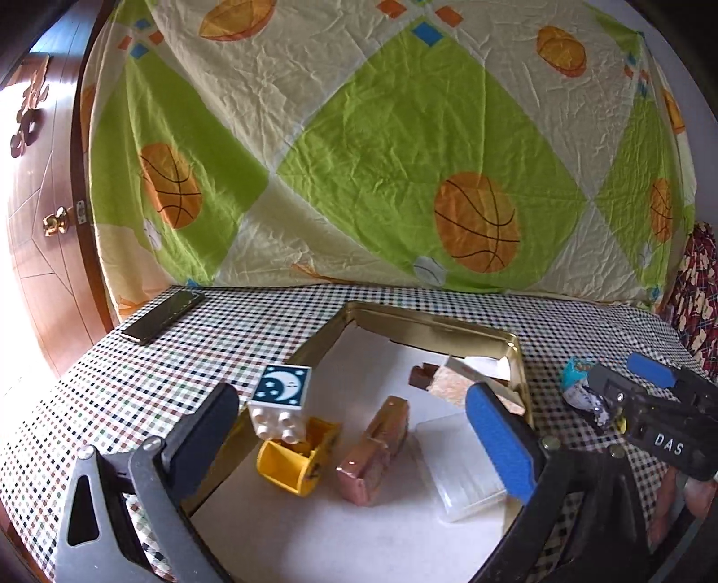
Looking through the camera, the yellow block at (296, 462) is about 14.4 cm away.
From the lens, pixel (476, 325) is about 27.2 cm away.
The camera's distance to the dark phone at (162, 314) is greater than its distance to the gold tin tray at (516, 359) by 14.2 cm.
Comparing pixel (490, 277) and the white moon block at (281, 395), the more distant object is pixel (490, 277).
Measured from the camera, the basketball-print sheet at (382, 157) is 34.2 cm away.
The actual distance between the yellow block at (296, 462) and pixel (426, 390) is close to 14.9 cm.
